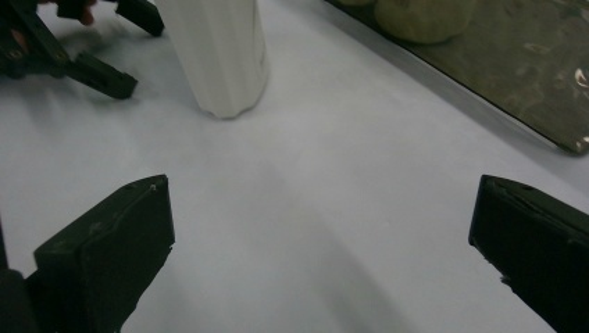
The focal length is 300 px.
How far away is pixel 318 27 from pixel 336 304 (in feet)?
0.76

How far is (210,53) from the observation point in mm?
178

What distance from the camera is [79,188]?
0.640ft

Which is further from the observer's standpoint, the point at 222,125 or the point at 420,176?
the point at 222,125

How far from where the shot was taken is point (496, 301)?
14.4 centimetres

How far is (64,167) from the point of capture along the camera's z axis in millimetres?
205

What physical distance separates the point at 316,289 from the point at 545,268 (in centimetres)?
10.7

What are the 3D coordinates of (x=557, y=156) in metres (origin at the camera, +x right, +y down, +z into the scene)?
(0.162, -0.006, 0.184)

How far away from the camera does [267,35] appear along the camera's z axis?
273mm

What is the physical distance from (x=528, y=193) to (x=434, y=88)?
0.566 feet

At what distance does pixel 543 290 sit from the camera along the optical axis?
0.06 metres

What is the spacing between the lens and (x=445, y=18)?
20.2 centimetres

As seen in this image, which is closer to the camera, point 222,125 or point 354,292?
point 354,292

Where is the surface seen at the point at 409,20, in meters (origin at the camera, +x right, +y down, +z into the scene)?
(0.087, -0.110, 0.227)

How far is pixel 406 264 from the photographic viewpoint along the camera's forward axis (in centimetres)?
15.6

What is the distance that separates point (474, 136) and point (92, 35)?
34.7 centimetres

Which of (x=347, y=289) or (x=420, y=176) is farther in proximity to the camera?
(x=420, y=176)

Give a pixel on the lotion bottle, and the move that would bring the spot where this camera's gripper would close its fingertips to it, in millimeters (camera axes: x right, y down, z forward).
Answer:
(218, 53), offset (-53, -73, 66)
